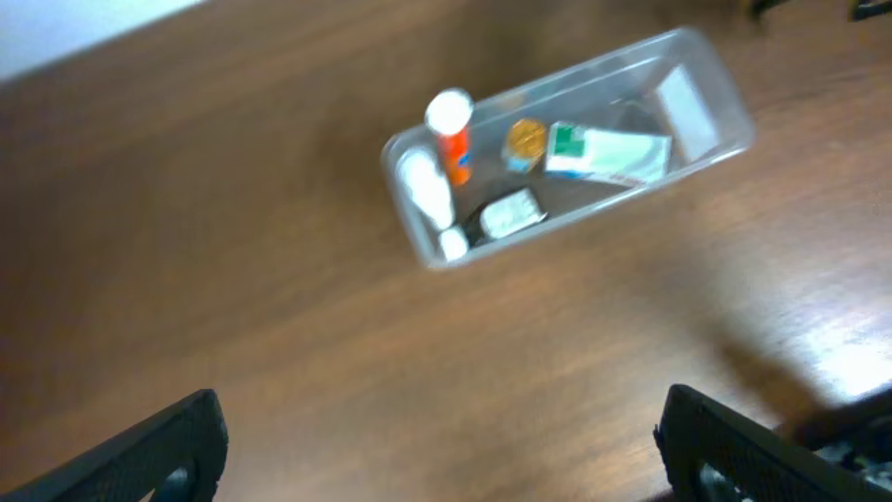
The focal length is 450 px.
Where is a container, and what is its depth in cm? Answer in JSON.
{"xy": [655, 89], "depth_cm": 49.9}
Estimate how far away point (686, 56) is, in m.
0.438
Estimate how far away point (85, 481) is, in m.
0.060
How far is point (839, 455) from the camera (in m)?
0.428
